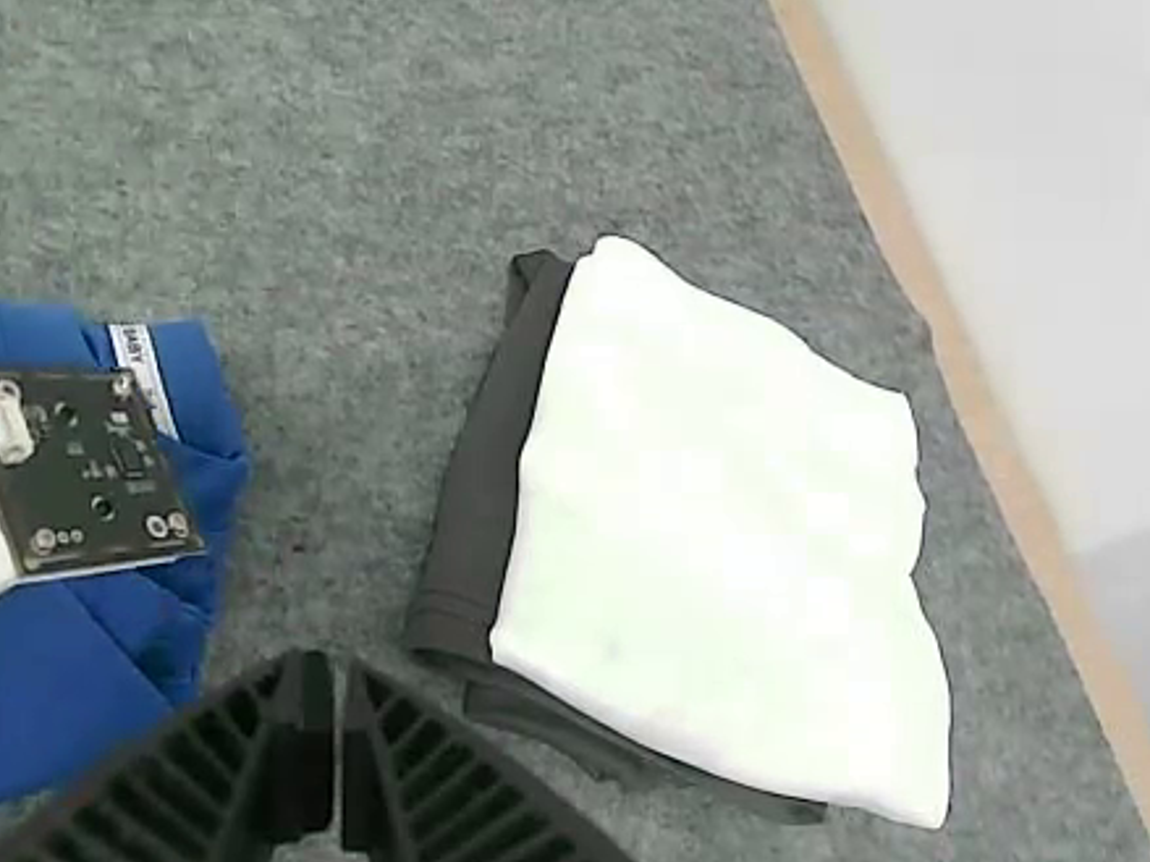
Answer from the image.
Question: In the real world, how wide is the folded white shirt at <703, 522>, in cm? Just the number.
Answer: 13.8

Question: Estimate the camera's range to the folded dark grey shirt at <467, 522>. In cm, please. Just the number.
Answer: 36.7

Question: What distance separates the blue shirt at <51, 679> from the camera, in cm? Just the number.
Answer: 28.7

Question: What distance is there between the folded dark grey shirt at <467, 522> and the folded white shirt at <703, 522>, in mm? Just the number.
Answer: 76

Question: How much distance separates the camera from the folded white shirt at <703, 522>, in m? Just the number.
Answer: 0.377

